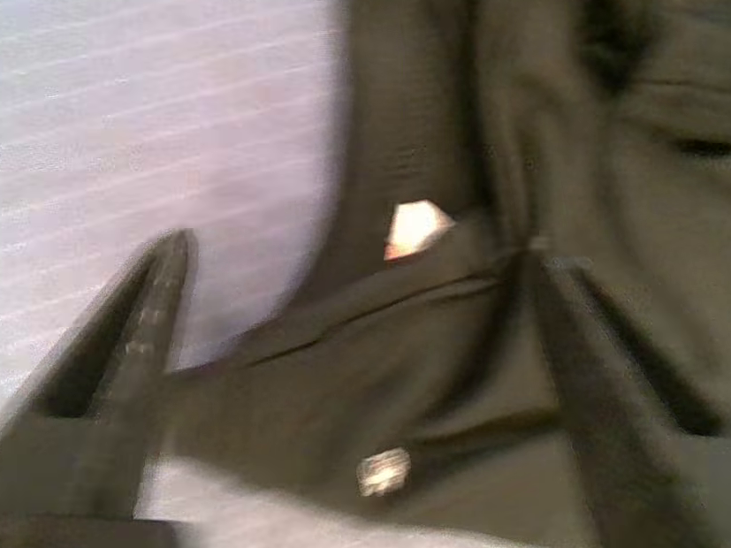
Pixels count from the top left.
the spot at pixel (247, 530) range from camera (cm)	15
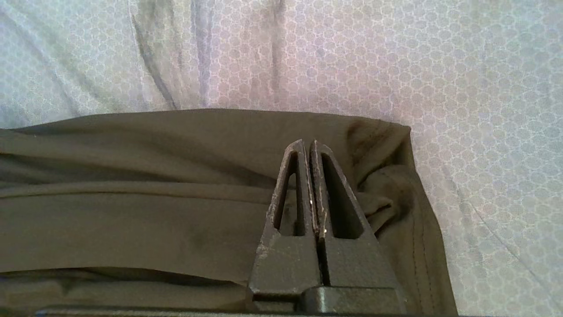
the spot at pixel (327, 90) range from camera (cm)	18
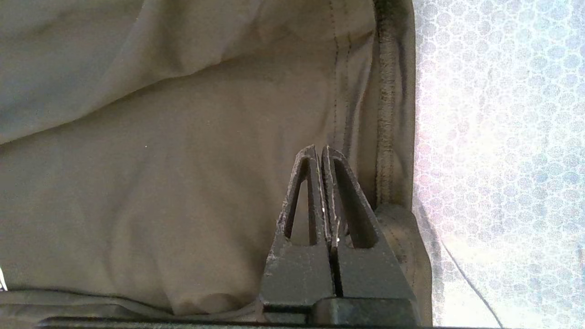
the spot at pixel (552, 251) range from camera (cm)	15
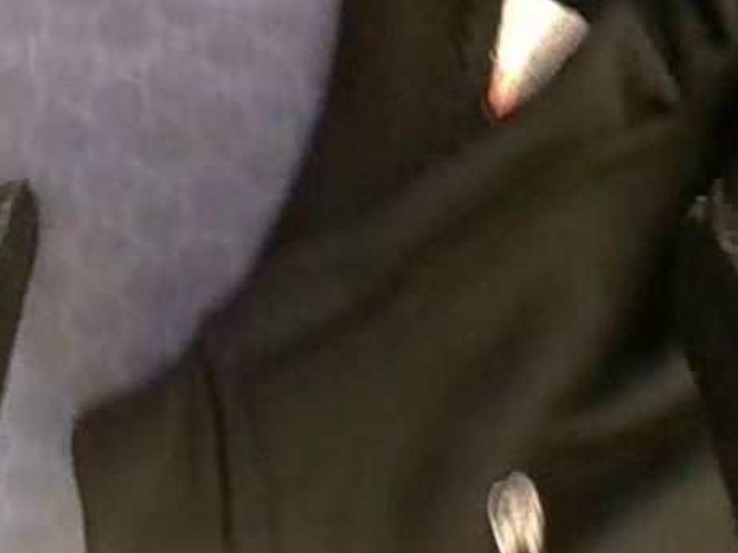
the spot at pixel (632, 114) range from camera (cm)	15
